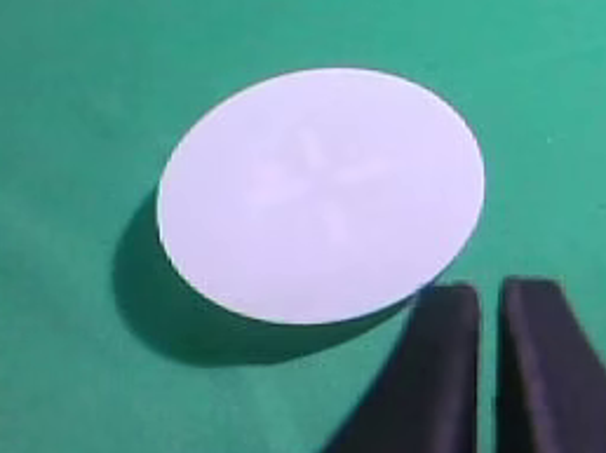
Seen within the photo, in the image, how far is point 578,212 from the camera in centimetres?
40.0

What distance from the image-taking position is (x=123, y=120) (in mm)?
497

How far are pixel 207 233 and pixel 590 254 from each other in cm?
13.6

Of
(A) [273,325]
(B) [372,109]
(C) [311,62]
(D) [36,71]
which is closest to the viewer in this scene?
(A) [273,325]

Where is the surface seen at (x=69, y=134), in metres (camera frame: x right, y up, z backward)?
(-0.096, 0.039, -0.500)

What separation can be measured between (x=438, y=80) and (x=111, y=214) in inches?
5.37

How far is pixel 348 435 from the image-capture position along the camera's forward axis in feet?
0.29

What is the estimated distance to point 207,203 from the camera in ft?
1.43

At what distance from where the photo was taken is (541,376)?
0.10 metres

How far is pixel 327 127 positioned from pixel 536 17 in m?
0.10

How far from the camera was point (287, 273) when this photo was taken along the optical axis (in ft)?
1.34

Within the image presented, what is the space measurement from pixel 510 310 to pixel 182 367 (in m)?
0.31

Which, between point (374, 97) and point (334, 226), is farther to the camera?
point (374, 97)

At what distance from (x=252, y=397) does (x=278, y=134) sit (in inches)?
4.21

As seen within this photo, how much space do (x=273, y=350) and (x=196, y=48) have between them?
171 millimetres

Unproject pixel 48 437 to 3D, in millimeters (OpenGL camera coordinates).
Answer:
(-80, -67, -406)

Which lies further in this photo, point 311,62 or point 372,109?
point 311,62

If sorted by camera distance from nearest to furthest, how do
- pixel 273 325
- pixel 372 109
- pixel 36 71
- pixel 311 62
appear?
pixel 273 325 < pixel 372 109 < pixel 311 62 < pixel 36 71

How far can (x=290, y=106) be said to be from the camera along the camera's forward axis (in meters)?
0.46

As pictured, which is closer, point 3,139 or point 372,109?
point 372,109

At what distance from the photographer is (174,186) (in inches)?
17.41

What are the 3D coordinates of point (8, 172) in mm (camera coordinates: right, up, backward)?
(-118, 23, -495)

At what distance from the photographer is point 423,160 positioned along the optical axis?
42.9cm
